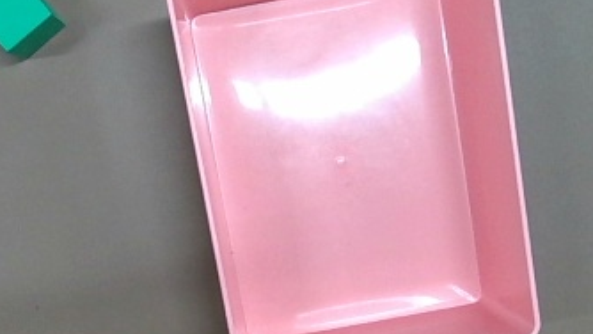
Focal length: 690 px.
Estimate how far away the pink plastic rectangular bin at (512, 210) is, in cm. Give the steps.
True span ≈ 25.3 cm
Edges: (204, 185), (514, 128)
Span in pixels = √((514 − 204)² + (185 − 128)²) = 315 px
Depth = focal length × true span ÷ span in pixels = 690 × 25.3 ÷ 315 = 55.4 cm
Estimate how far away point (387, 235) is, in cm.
62.2
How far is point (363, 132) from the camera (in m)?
0.610
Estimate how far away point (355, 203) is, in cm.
61.9
